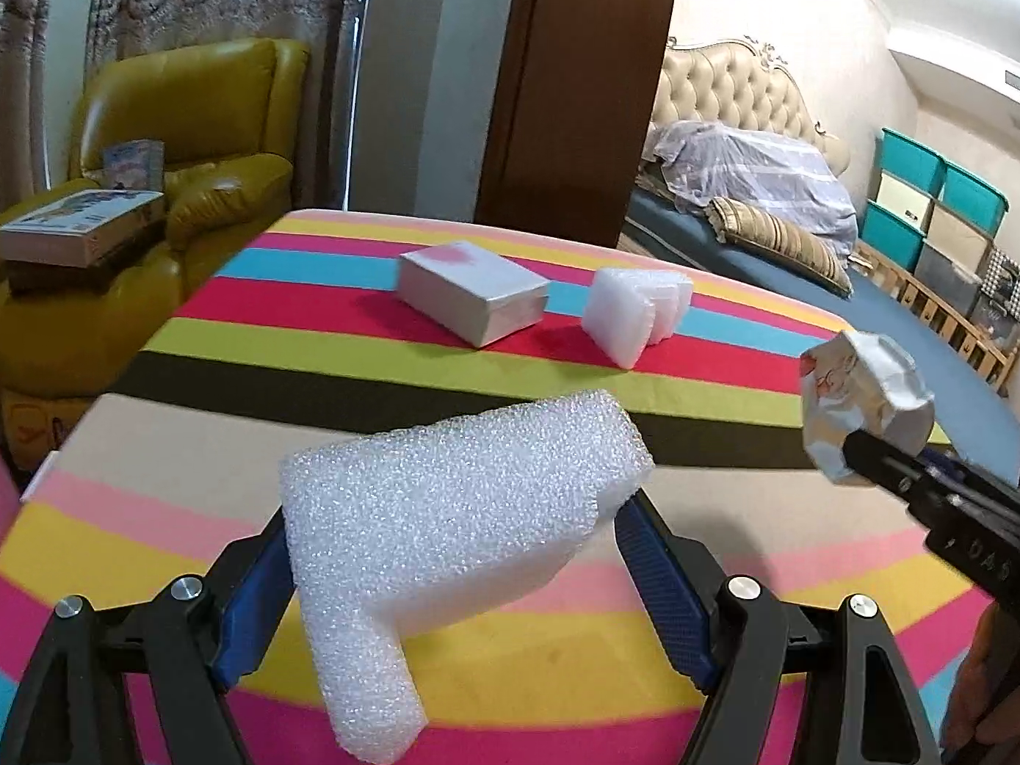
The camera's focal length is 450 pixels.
[request] What's the distance to the yellow armchair from the camera position?
A: 22.7 inches
B: 40.0 inches
[reply] B
[request] Along its longest axis, how long is the white box?
A: 2.2 inches
B: 4.1 inches
C: 1.1 inches
[reply] B
[request] What is the direct line distance between the folded foam sheet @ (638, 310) and the yellow armchair @ (172, 138)?
A: 15.5 inches
B: 29.6 inches
C: 56.6 inches
D: 8.1 inches
[reply] C
[request] What's the z-distance of the folded foam sheet from the camera?
A: 5.3 inches
B: 10.9 inches
[reply] B
[request] Which of these two is further from the camera: the brown wooden panel, the striped tablecloth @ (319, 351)?
A: the brown wooden panel
B: the striped tablecloth
[reply] A
